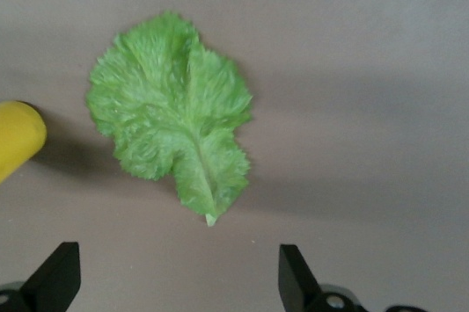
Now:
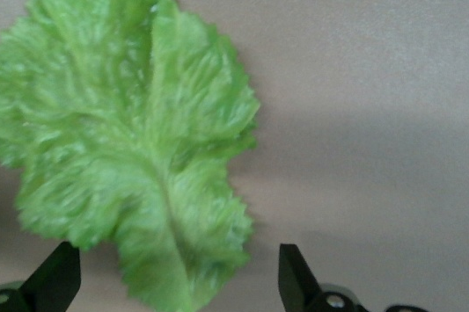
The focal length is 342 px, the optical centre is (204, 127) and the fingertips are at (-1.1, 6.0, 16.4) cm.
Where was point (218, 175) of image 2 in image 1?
[228, 137]
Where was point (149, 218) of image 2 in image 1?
[190, 162]
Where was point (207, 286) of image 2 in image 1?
[224, 201]
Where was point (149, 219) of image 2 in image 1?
[190, 162]
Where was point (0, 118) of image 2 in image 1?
[102, 108]
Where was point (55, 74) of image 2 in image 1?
[133, 82]
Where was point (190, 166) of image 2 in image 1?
[212, 132]
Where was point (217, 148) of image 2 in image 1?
[227, 121]
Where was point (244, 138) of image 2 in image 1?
[243, 115]
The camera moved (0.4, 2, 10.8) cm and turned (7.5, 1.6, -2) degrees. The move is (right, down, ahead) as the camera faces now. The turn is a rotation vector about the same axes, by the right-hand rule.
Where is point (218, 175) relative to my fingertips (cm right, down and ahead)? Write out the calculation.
Same point in image 1: (228, 137)
Lens distortion: small
Without the rotation = (228, 137) rotated by (-7.5, -1.6, 2) degrees = (217, 183)
Parallax in y = 183 - 175 = 8 px, too small to triangulate
Depth by eye ~ 15.3 cm
Right of the camera = (x - centre x) * depth / focal length = (218 - 204) * 15.3 / 342 = 0.6 cm
Down from the camera = (y - centre y) * depth / focal length = (175 - 127) * 15.3 / 342 = 2.1 cm
Offset = (right, down, depth) - fingertips = (0.6, 2.1, 15.3) - (-1.1, 6.0, 16.4) = (1.7, -3.9, -1.1) cm
Would the fingertips close on that exact spot? no
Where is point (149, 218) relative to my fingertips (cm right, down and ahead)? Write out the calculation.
Same point in image 1: (190, 162)
Lens distortion: small
Without the rotation = (190, 162) rotated by (-7.5, -1.6, 2) degrees = (178, 208)
Parallax in x = 178 - 149 = 29 px
Pixels from centre = 178 - 204 = -26 px
Depth = (focal length * move right - pixels from centre * move ahead) / parallax = (342 * 0.4 - (-26) * 10.8) / 29 = (136.8 - (-280.8)) / 29 = 417.6 / 29 = 14.4 cm
Right of the camera = (x - centre x) * depth / focal length = (149 - 204) * 14.4 / 342 = -2.3 cm
Down from the camera = (y - centre y) * depth / focal length = (218 - 127) * 14.4 / 342 = 3.8 cm
Offset = (right, down, depth) - fingertips = (-2.3, 3.8, 14.4) - (-1.1, 6.0, 16.4) = (-1.2, -2.2, -2.0) cm
Would the fingertips close on that exact spot? no
